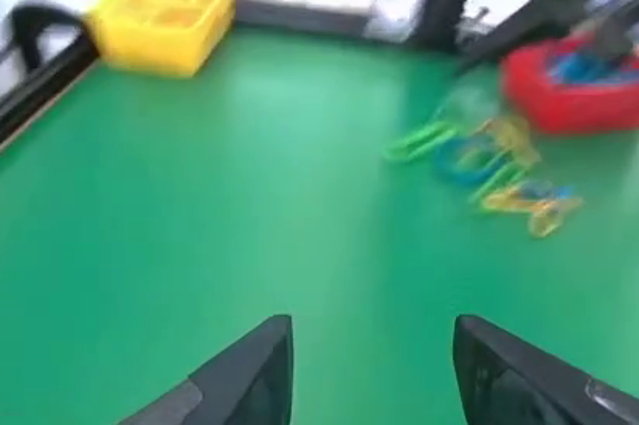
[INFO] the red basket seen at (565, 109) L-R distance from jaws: right by 21 cm
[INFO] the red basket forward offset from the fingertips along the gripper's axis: 39 cm
